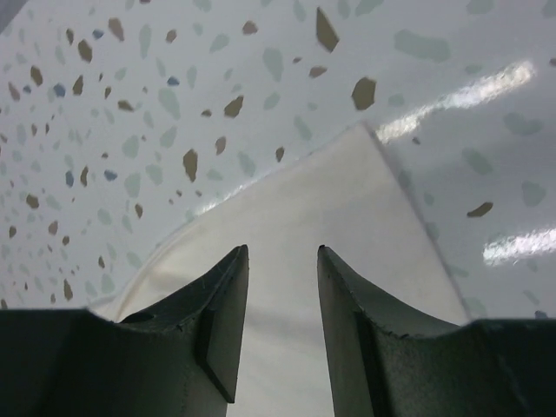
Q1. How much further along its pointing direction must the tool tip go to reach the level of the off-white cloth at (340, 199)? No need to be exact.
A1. approximately 7 cm

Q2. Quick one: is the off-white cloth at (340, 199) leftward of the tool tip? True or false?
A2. false

